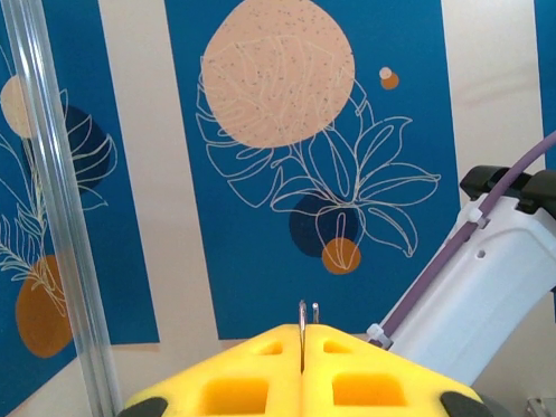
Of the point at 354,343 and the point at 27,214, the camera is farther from the point at 27,214.
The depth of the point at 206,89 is 70.0 cm.
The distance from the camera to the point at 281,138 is 69.0 cm.
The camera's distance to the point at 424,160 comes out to 65.3 cm.
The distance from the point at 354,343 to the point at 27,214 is 75.9 cm.
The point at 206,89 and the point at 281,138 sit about 14.3 cm from each other.
